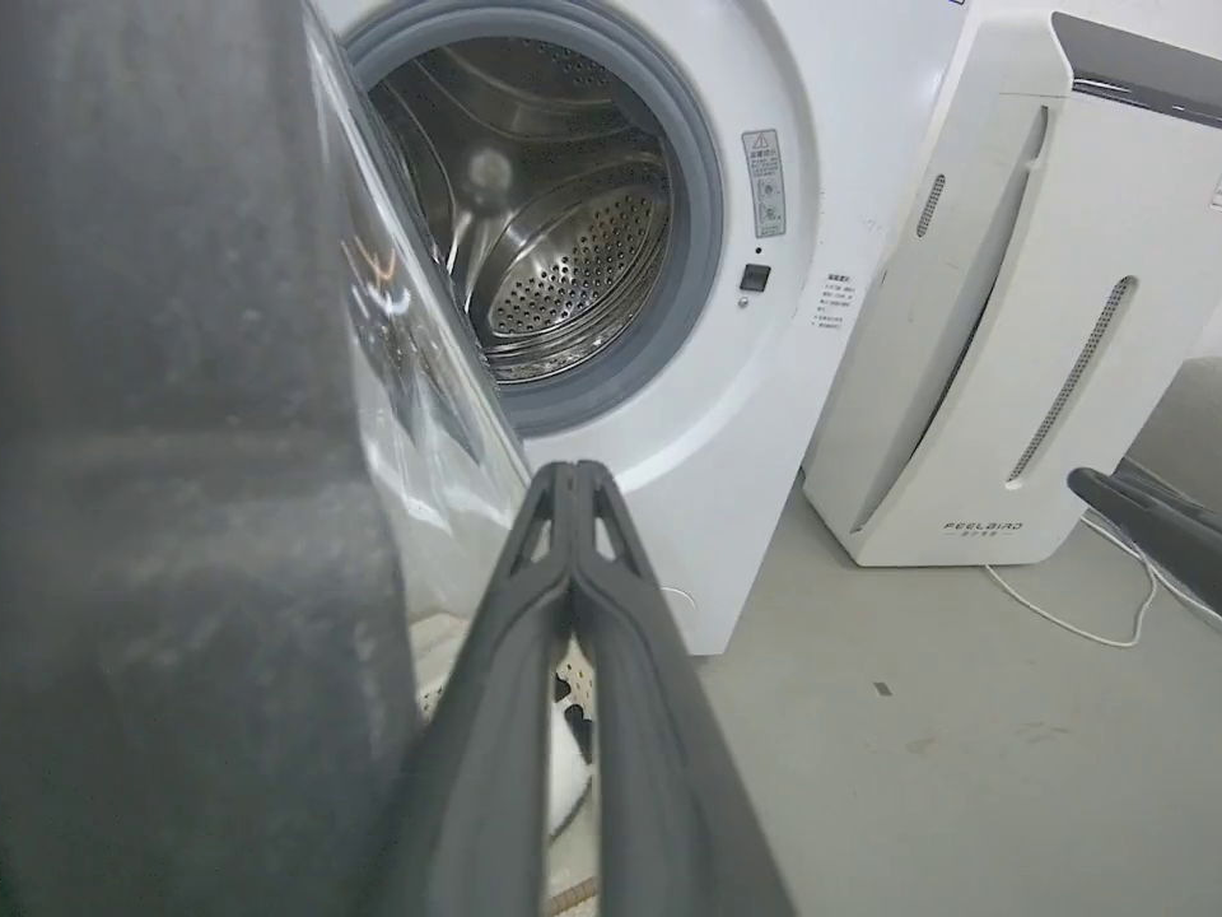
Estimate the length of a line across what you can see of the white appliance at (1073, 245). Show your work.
Real size ≈ 73.8 cm
Opposite edges: (945, 566), (1156, 41)
Apparent size = √((1156 - 945)² + (566 - 41)²) = 566 px
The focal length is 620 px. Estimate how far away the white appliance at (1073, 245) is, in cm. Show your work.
Distance from the camera = focal length · real size / apparent size = 620 · 73.8 / 566 = 80.8 cm
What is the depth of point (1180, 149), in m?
0.634
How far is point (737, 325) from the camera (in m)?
0.545
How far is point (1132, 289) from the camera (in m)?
0.736
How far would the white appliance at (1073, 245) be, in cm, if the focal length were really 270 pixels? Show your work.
Distance from the camera = focal length · real size / apparent size = 270 · 73.8 / 566 = 35.2 cm
